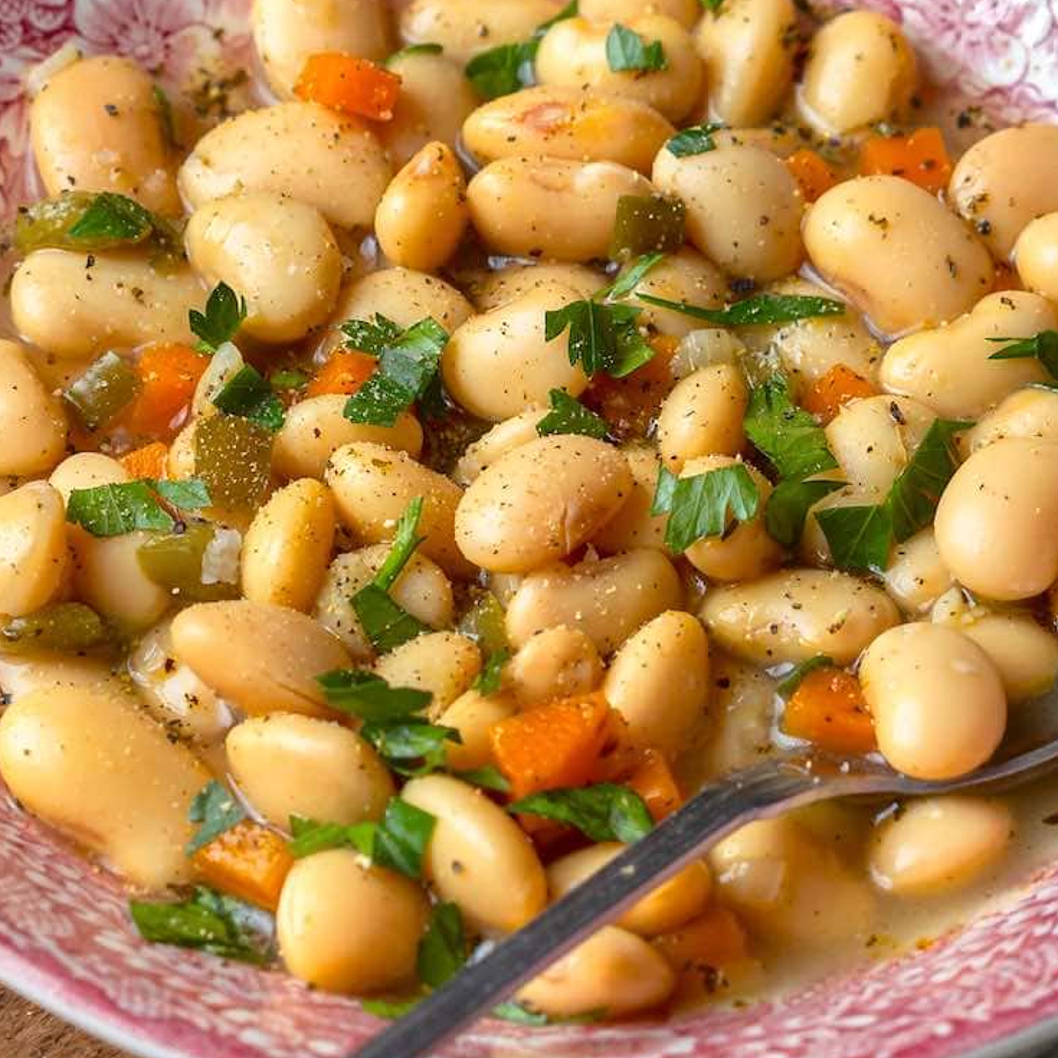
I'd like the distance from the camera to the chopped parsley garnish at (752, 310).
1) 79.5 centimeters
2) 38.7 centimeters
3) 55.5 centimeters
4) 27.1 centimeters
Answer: 3)
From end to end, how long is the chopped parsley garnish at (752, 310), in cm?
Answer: 2.8 centimeters
